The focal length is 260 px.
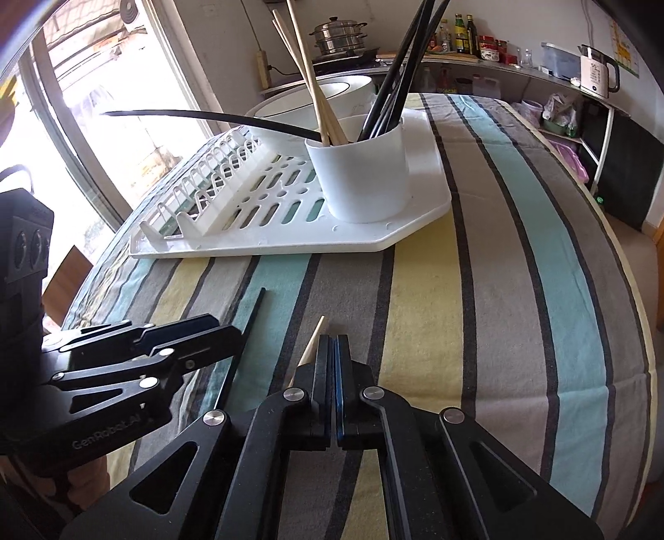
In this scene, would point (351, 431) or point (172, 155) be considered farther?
point (172, 155)

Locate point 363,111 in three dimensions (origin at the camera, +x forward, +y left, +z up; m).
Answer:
(0.217, -0.033, 0.169)

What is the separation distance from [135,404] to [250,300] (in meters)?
0.12

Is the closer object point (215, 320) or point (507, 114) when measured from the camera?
point (215, 320)

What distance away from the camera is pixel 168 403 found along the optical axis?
0.251ft

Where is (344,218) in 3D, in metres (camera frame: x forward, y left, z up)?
(0.179, -0.010, 0.043)

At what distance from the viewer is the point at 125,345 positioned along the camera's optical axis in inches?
4.48

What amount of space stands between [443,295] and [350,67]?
3.941 feet

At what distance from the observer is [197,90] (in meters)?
0.84

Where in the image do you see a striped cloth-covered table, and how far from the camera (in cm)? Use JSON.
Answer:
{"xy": [477, 290], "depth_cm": 13.6}

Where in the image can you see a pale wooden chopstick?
[313,341]

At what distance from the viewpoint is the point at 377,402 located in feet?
0.24

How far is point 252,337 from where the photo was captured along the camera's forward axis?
156mm

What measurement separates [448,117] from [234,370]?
405mm

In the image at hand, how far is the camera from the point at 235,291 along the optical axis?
0.604 feet

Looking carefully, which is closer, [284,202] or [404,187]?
[404,187]

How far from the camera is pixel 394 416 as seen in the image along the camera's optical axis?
0.222ft

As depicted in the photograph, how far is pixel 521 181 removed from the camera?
0.18 m

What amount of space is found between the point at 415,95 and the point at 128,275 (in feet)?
1.85
